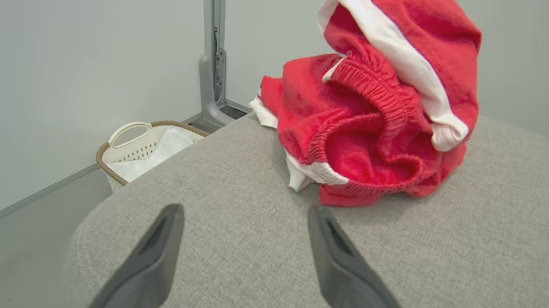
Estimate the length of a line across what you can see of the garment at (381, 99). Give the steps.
Physical size ~ 15.6 cm
Opposite edges: (322, 55), (461, 160)
Size in pixels = sqrt((461 - 322)**2 + (160 - 55)**2) = 174 px
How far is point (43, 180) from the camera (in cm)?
64.6
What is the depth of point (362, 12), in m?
0.22
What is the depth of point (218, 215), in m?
0.24
